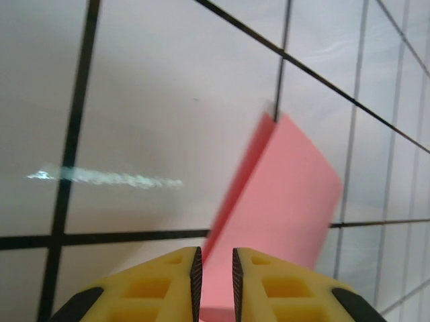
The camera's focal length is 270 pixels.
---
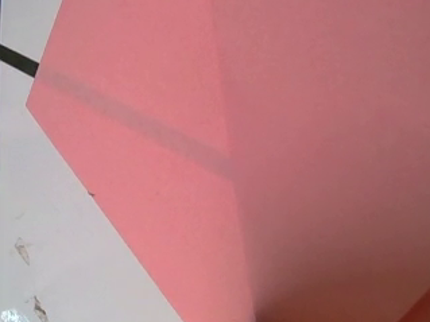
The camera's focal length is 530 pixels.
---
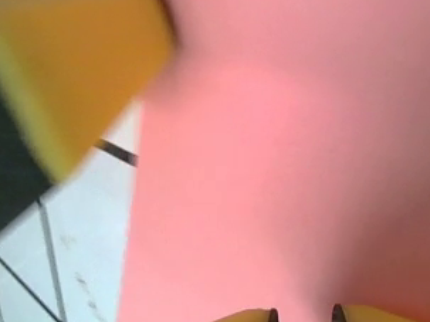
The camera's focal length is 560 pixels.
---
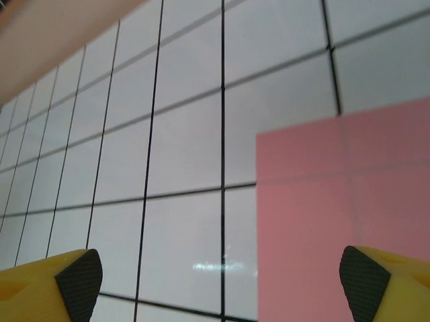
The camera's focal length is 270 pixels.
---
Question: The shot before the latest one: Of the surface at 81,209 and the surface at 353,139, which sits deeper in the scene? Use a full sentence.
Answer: Of the surface at 81,209 and the surface at 353,139, the one with the larger depth is the surface at 81,209.

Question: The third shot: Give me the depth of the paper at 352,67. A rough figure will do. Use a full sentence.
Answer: Seen from the camera, the paper at 352,67 lies at a depth of 9 cm.

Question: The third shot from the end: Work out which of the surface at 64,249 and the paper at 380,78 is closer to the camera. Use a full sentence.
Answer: Of the surface at 64,249 and the paper at 380,78, the one in front from the camera's view is the paper at 380,78.

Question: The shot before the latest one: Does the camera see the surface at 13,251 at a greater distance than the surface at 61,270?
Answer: Yes.

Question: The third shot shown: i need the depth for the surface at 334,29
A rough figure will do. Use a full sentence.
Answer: From the lens, the surface at 334,29 is about 9 cm away.

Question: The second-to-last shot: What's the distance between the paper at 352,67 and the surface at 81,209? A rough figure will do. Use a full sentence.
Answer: Going straight from the paper at 352,67 to the surface at 81,209 covers 13 cm.

